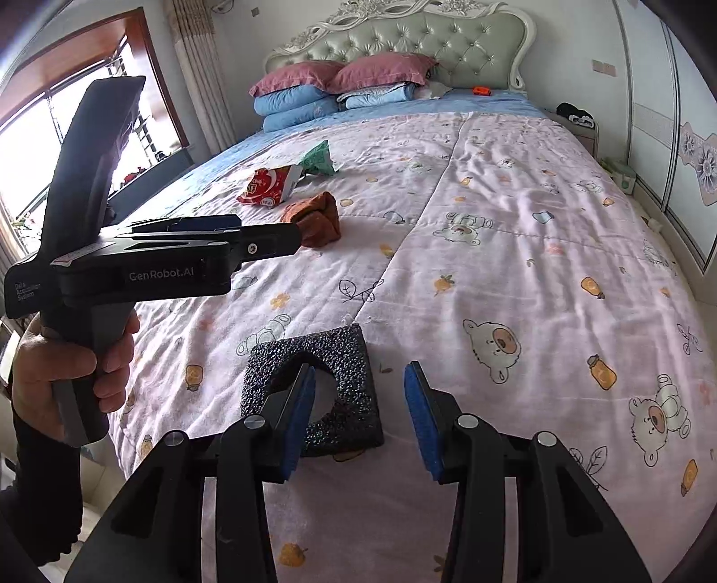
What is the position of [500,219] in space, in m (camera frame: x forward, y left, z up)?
(0.228, -0.136, 0.078)

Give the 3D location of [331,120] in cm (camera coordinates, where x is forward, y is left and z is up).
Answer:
(111.9, 12.2, 87.0)

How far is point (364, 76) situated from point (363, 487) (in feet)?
5.785

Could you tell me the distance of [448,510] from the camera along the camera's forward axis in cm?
8.5

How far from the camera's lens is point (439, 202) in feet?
0.895

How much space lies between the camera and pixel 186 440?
64 mm

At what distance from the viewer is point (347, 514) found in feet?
0.303

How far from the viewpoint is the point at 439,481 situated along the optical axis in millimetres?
63

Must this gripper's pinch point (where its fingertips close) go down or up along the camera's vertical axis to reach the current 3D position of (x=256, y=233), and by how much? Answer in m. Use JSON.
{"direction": "up", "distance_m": 0.070}

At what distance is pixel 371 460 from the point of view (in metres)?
0.109

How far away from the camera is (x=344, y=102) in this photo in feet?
4.549

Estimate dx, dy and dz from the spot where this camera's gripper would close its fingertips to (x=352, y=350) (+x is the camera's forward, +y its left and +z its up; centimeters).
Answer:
(0.7, 0.3, 1.2)

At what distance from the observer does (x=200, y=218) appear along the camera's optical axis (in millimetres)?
184

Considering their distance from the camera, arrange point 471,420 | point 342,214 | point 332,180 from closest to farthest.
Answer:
point 471,420 < point 342,214 < point 332,180

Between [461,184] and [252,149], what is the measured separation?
4.304 feet

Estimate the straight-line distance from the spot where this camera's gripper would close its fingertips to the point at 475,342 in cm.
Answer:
6.9

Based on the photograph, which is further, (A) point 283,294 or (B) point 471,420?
(A) point 283,294

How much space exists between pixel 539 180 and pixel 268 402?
1.255 ft

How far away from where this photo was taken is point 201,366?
18.0 centimetres

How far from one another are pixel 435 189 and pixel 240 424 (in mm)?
307

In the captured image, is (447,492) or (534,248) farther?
(534,248)

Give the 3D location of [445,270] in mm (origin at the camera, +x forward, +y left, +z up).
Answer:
(192, -64, 23)

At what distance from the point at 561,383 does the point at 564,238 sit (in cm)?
14.8

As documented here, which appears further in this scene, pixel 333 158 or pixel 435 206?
pixel 333 158

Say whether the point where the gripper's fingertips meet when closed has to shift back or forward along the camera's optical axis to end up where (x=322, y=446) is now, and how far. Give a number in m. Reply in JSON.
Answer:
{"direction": "back", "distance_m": 0.025}

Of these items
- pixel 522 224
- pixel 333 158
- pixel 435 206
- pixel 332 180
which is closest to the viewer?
pixel 522 224

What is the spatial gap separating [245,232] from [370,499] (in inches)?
5.34
